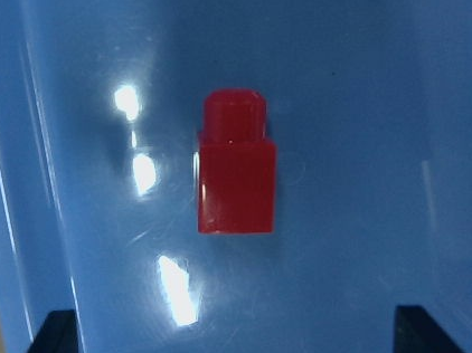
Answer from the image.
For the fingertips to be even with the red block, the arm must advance 0.054 m.
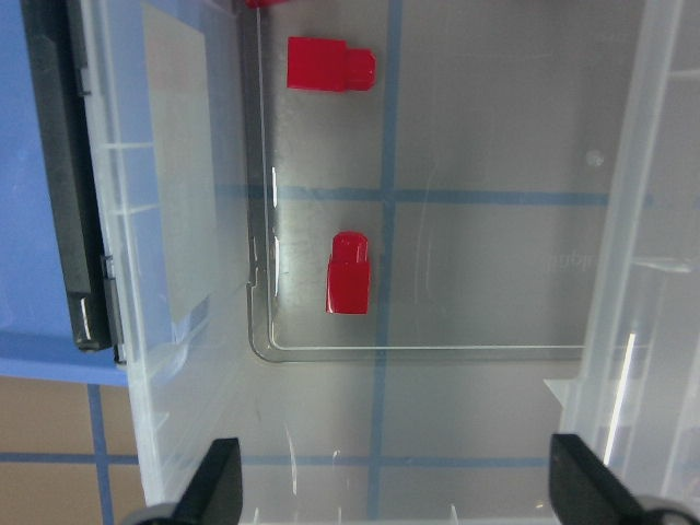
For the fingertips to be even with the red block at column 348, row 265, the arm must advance 0.208 m.
